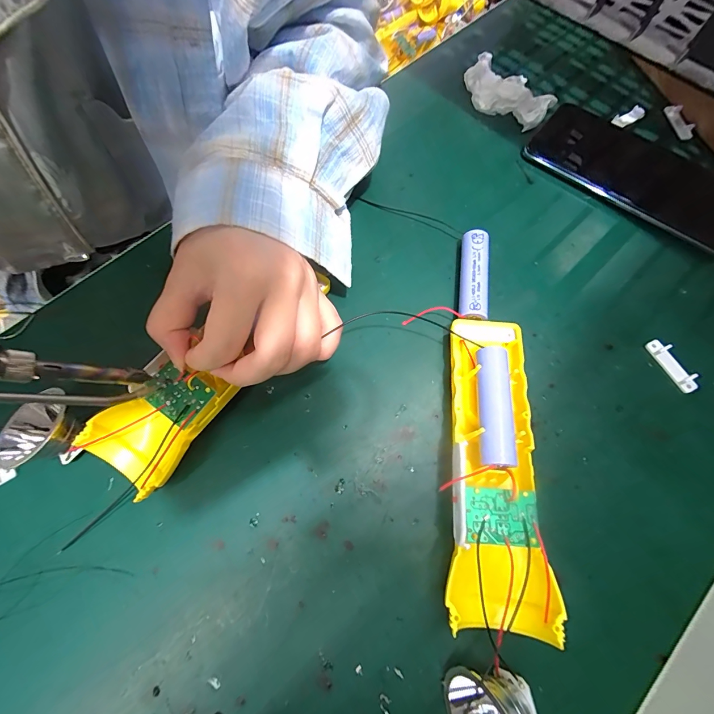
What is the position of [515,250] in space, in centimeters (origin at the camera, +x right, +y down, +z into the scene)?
(11.7, -7.9, 26.2)

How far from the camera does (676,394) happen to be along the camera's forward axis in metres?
0.224

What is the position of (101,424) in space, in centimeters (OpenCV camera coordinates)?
(-13.9, 3.6, 19.1)

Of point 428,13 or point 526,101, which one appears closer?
point 526,101

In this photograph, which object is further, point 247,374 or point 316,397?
point 316,397

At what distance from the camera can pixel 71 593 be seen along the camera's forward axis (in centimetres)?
18.5

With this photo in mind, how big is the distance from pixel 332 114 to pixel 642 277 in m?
0.240

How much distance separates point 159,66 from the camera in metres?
0.208

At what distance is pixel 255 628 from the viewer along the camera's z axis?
0.588 ft

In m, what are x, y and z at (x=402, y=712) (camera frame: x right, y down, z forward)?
(0.022, 0.168, 0.167)

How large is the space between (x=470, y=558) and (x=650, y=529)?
0.108 metres

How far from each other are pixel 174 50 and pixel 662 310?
13.95 inches

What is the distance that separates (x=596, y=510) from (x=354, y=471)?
0.138 m

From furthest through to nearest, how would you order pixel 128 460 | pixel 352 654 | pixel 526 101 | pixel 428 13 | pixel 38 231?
pixel 428 13
pixel 526 101
pixel 38 231
pixel 128 460
pixel 352 654

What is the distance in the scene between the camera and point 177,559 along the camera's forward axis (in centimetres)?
19.0

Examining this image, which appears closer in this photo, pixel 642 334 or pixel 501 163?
pixel 642 334

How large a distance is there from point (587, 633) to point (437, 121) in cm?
37.4

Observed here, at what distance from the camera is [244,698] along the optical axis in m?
0.170

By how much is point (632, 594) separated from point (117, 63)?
39.9 cm

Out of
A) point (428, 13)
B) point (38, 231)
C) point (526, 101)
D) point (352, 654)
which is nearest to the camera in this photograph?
point (352, 654)

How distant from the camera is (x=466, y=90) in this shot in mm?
311

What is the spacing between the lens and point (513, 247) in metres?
0.263

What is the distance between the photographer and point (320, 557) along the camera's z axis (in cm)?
19.0
